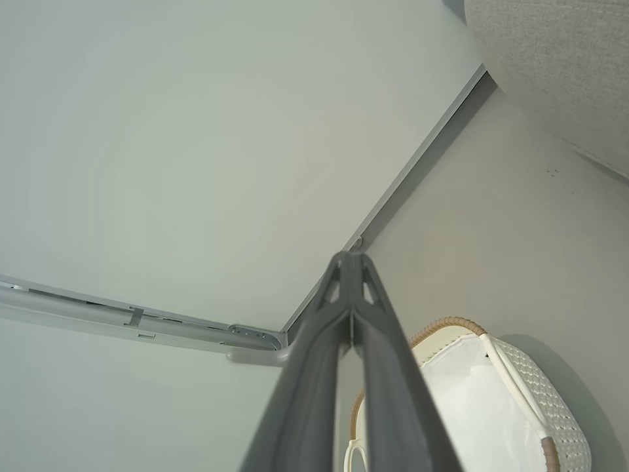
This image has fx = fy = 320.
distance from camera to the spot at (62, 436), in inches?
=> 23.7 in
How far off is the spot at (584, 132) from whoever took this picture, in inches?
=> 11.3 in
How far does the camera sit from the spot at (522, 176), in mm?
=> 565 mm
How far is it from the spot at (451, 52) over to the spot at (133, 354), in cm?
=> 97.6 cm
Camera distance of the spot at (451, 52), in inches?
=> 24.9 in
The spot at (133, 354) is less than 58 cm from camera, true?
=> no
